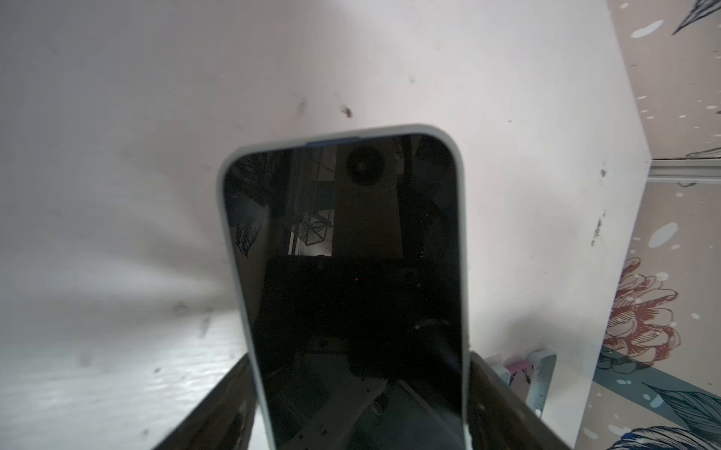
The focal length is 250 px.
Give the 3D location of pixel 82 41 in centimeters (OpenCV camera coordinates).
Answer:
(-8.1, -4.9, 7.4)

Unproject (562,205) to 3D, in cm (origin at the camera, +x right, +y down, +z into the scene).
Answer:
(25.1, -1.6, 31.2)

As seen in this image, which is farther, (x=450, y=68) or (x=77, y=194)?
(x=450, y=68)

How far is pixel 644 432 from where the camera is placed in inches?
21.64

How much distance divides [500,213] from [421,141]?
0.641 ft

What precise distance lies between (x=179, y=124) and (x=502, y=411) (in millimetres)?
132

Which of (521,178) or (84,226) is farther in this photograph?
(521,178)

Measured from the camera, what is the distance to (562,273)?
35.1cm

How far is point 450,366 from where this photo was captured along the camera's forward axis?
0.264ft

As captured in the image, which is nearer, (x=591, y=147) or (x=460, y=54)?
(x=460, y=54)

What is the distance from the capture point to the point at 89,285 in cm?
8.3

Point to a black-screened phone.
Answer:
(343, 253)

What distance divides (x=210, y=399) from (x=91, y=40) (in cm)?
10.4

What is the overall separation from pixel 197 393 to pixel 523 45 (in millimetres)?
306

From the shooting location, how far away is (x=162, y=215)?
0.091 metres

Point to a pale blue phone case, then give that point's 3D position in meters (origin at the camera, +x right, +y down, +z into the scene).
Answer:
(458, 233), at (0.028, 0.004, 0.073)

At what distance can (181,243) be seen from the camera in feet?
0.315

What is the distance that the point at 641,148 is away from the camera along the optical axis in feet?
1.679

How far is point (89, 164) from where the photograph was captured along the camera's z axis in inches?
3.12
